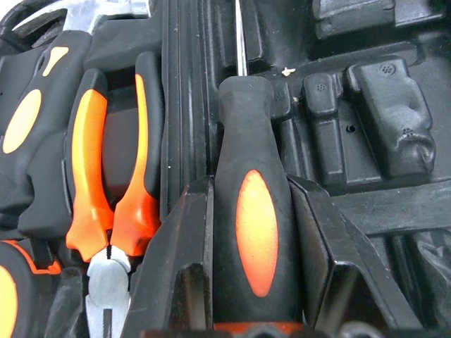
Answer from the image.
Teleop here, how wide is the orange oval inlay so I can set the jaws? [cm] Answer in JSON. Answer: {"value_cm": 1.1}
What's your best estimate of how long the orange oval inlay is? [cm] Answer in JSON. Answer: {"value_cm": 3.3}
